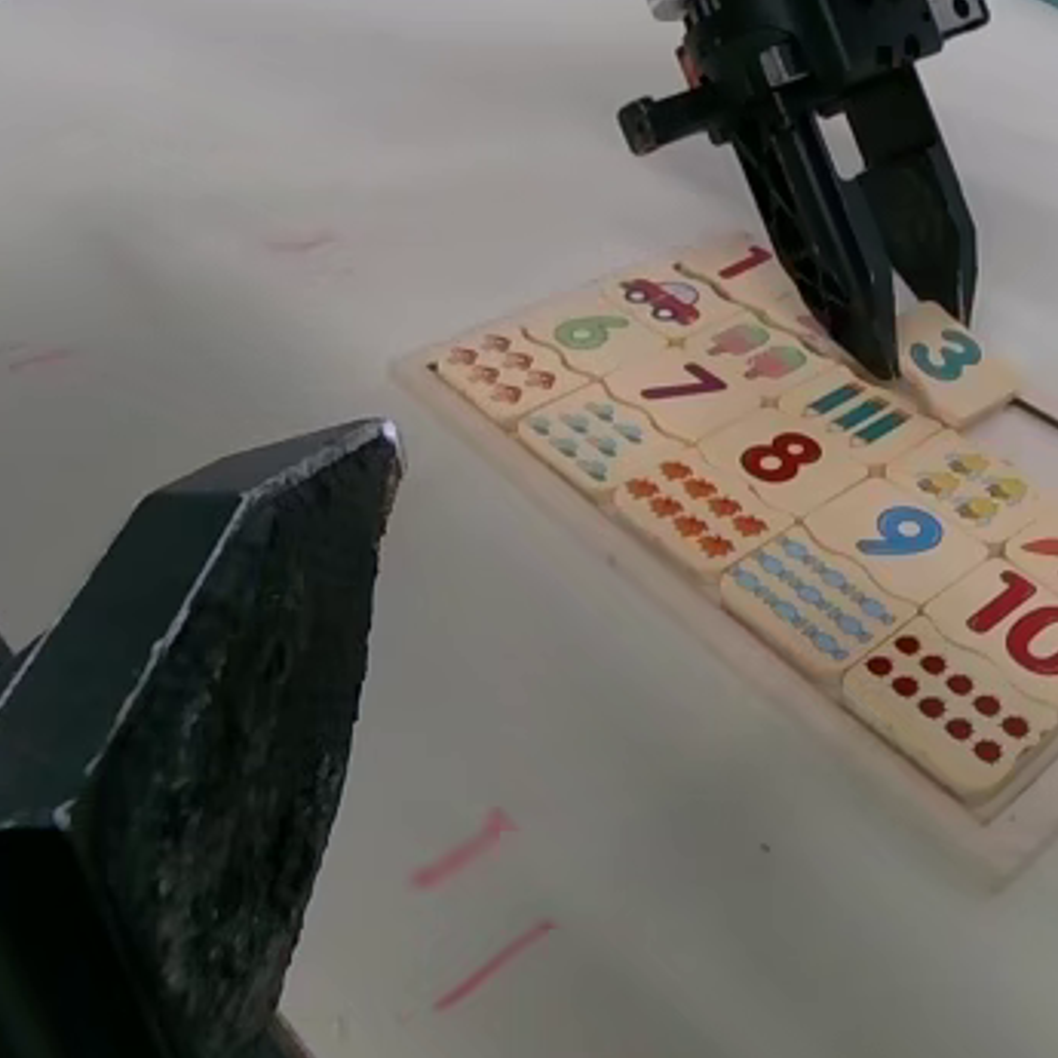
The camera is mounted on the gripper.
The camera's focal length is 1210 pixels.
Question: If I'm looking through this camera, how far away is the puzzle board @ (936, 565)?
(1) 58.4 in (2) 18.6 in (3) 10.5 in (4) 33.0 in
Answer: (3) 10.5 in

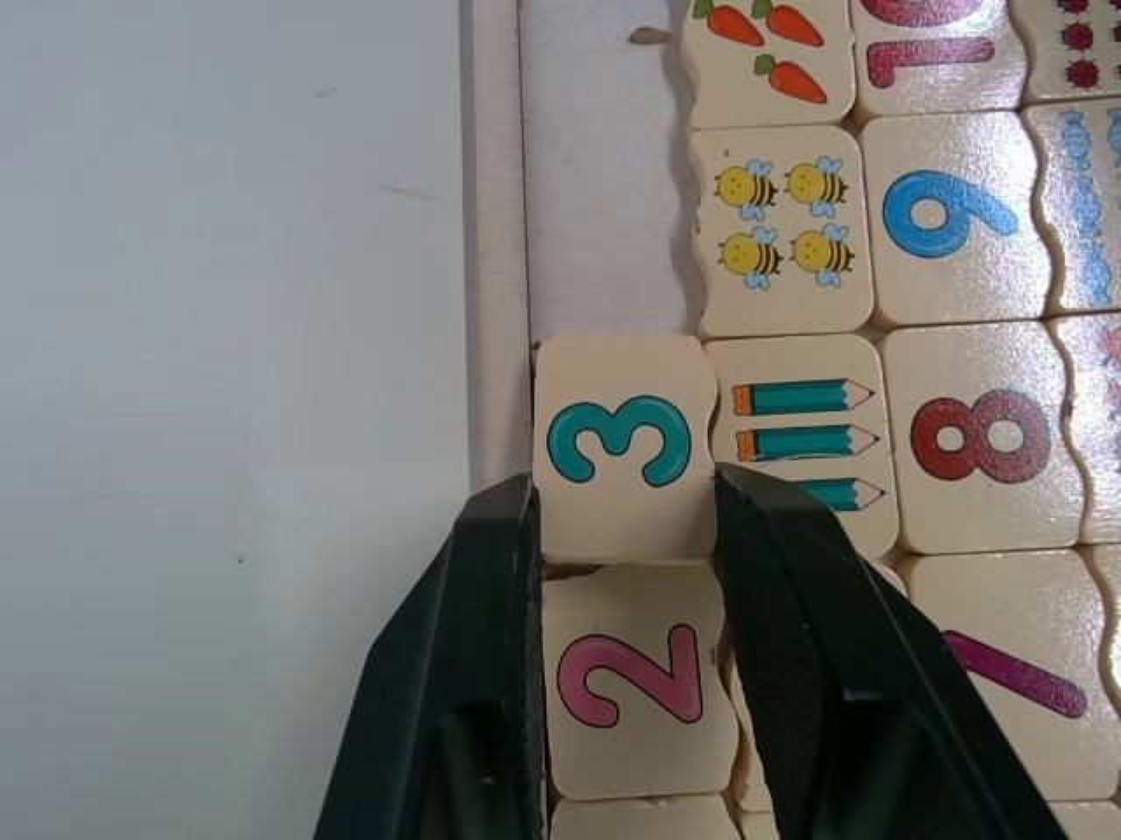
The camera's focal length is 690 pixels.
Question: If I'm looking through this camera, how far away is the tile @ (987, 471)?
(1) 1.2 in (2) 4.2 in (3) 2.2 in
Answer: (2) 4.2 in

